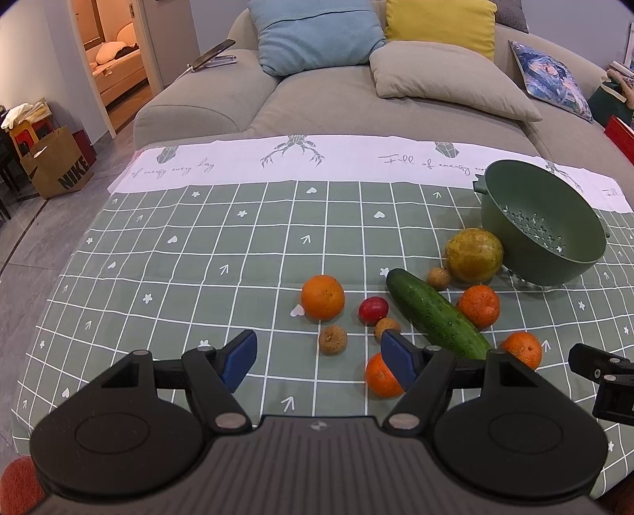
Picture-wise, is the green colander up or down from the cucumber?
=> up
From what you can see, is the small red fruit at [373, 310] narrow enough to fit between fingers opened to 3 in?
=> yes
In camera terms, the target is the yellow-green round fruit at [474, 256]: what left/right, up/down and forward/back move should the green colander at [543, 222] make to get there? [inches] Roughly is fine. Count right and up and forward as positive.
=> [-8, -2, -3]
